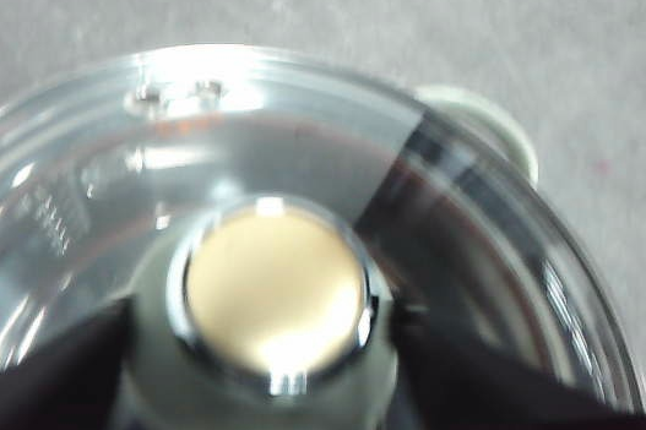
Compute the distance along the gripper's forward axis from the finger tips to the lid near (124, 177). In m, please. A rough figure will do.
0.10 m
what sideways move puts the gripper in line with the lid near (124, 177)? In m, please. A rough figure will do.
Left: 0.06 m
